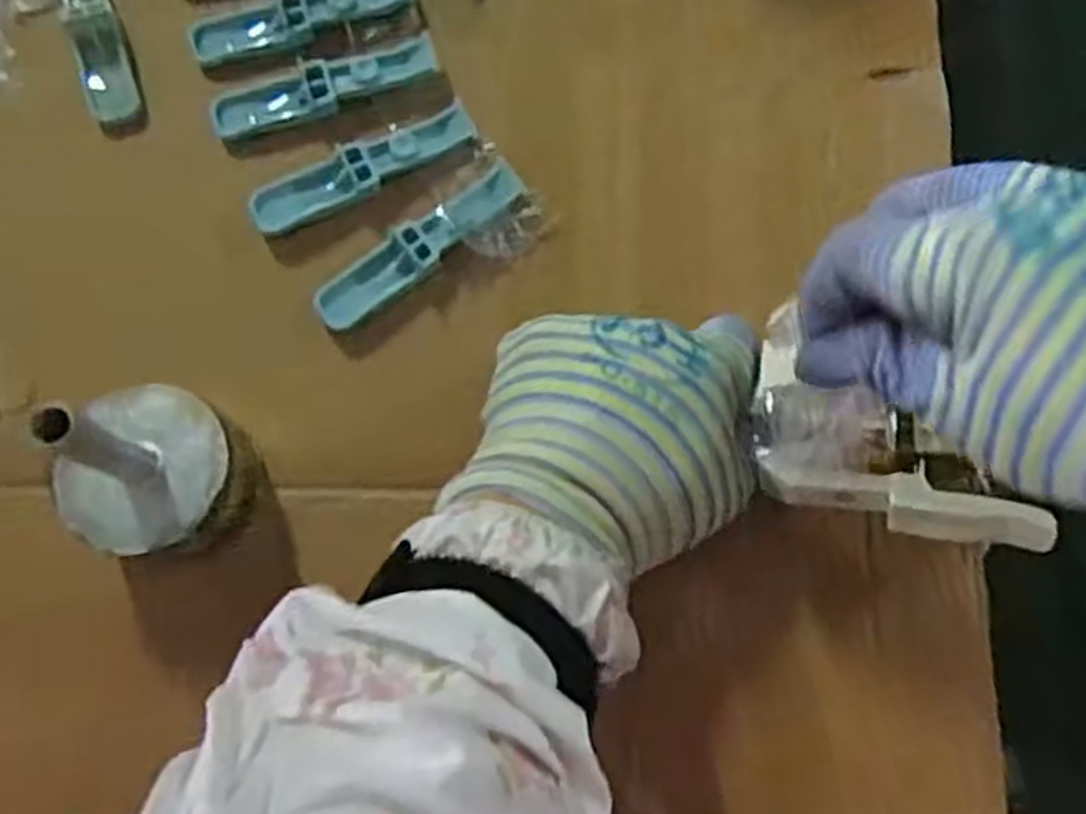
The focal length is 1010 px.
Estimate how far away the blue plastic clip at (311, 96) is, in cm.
44.7
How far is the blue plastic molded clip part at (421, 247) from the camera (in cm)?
42.9
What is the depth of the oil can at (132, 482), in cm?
37.1
